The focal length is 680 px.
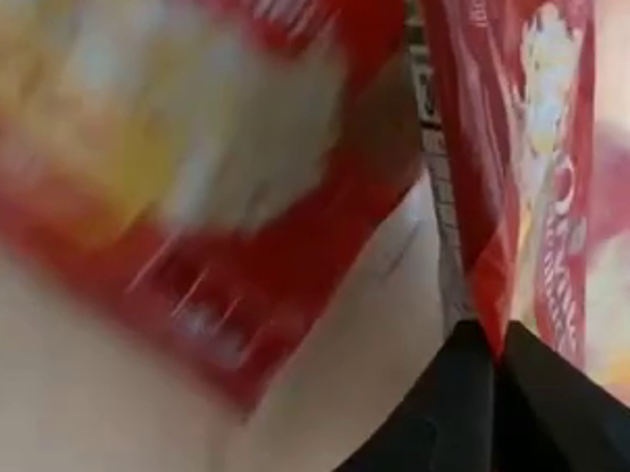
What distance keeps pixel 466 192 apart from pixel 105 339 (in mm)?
80

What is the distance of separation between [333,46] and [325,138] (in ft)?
0.071

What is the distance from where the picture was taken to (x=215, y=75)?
0.148 metres

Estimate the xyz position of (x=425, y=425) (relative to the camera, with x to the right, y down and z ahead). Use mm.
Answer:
(12, 20, 69)

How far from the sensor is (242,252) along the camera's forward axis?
0.150 metres

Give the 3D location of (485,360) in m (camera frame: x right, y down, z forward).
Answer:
(0.023, 0.017, 0.086)

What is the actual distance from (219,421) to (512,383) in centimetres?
8.9

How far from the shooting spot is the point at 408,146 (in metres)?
0.176

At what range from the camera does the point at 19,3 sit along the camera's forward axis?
12.8 centimetres

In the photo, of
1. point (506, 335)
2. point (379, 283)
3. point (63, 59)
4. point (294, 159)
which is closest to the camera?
point (506, 335)

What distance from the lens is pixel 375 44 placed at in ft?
0.540

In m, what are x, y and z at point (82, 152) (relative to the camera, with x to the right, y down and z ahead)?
(-0.042, -0.016, 0.134)

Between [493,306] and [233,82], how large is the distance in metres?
0.082

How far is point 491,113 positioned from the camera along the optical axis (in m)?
0.099

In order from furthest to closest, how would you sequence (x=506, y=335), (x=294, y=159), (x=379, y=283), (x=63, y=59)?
1. (x=379, y=283)
2. (x=294, y=159)
3. (x=63, y=59)
4. (x=506, y=335)

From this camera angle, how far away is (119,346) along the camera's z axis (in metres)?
0.142

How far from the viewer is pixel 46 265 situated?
13.2 cm

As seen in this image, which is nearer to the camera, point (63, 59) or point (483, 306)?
point (483, 306)

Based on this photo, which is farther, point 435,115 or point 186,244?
point 186,244

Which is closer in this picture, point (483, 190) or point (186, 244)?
point (483, 190)

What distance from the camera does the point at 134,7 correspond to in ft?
0.443

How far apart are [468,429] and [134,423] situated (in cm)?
9.5

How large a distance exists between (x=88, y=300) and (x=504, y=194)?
0.270ft
